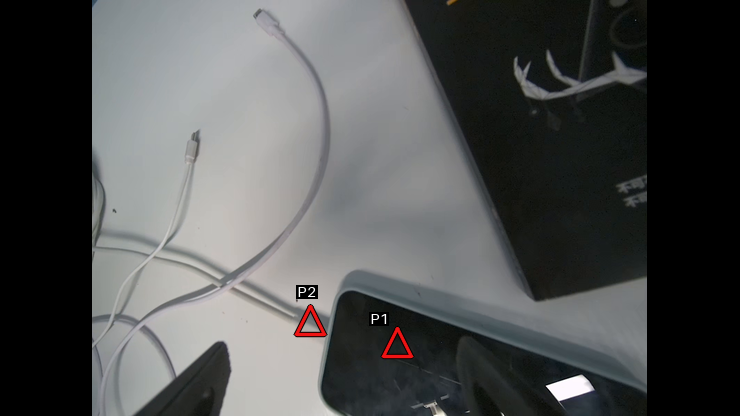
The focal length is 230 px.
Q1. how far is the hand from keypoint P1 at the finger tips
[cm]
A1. 5.9 cm

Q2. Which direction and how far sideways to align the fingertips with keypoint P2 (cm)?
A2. Left by 1.9 cm

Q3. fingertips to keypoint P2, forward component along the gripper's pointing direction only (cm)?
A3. 5.3 cm

